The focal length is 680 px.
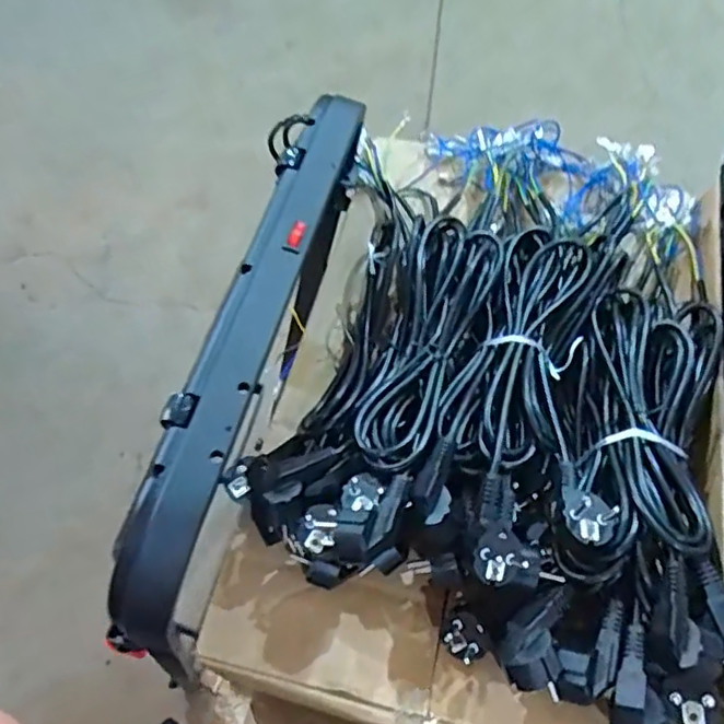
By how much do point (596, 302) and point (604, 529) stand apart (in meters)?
0.216

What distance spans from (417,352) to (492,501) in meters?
0.133

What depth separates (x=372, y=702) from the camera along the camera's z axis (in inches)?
18.66

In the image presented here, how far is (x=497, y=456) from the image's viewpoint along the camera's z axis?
1.593 feet

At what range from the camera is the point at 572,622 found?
0.471 metres

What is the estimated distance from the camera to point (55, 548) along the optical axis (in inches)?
58.02

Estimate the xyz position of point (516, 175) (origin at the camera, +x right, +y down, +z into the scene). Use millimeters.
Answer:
(156, -188, 691)

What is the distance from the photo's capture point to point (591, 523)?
0.442 metres

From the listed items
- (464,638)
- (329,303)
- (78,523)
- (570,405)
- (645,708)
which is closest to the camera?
(645,708)

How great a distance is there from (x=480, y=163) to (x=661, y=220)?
18.3 centimetres

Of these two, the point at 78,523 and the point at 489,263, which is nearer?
the point at 489,263

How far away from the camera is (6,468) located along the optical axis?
155.7 cm

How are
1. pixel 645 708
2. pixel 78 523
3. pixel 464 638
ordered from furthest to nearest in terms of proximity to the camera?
pixel 78 523, pixel 464 638, pixel 645 708

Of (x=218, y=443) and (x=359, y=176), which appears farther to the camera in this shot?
(x=359, y=176)

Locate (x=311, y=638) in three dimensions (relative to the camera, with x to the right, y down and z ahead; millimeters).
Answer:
(-37, 200, 495)

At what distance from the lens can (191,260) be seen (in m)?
1.746

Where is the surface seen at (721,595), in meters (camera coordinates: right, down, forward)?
(0.234, 0.152, 0.445)

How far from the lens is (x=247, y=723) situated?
2.233 ft

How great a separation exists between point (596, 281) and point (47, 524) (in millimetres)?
1355

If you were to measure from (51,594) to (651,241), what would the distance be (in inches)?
53.00

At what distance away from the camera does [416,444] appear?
48.4 centimetres

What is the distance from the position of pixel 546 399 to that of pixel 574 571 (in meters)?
0.127

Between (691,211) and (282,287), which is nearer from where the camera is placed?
(282,287)
